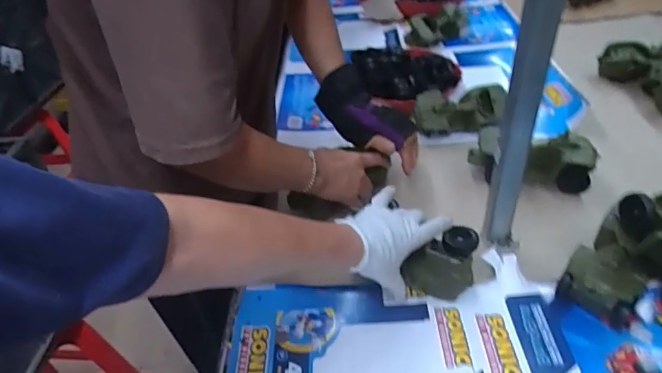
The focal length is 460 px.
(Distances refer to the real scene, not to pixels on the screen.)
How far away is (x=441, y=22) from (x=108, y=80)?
93.0 centimetres

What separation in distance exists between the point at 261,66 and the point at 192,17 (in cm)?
27.5

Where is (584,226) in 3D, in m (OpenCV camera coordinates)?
(0.396, 0.062, 0.722)

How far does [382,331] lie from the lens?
56.9cm

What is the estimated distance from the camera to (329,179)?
26.68 inches

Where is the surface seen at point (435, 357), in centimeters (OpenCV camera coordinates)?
(12.1, 19.8, 53.6)

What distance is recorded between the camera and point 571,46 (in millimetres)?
1219

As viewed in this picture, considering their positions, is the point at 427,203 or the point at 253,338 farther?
the point at 427,203

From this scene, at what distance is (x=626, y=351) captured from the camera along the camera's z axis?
52.8cm

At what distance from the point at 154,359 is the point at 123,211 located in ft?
3.926

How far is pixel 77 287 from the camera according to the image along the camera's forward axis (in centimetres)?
24.6

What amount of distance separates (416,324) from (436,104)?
1.428 feet

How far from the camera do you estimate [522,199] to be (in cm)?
75.0

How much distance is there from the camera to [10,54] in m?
1.419

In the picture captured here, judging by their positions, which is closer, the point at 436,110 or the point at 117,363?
the point at 436,110

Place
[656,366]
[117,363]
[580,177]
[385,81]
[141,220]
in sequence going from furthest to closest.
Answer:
[117,363]
[385,81]
[580,177]
[656,366]
[141,220]

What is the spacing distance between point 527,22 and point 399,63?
517 mm

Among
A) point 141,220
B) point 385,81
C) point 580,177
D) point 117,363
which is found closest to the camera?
point 141,220

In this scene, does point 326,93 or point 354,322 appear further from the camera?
point 326,93

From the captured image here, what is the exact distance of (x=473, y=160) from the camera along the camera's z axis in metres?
0.773

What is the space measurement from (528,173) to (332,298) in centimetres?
38.1

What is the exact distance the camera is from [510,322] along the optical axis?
57.1cm

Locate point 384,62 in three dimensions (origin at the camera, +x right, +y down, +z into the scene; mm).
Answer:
(116, -265, 991)
